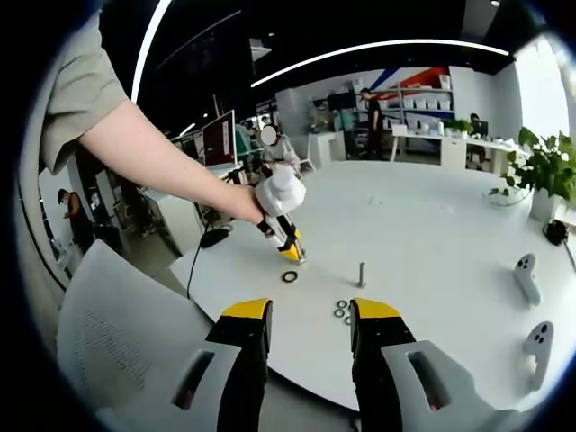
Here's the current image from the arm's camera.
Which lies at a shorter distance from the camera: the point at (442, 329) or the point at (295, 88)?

the point at (442, 329)

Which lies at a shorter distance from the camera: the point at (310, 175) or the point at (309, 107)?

the point at (310, 175)

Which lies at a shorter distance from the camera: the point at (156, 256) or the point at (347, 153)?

the point at (156, 256)

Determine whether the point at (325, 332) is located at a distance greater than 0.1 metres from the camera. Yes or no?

yes

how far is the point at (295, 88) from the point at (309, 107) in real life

0.87 metres

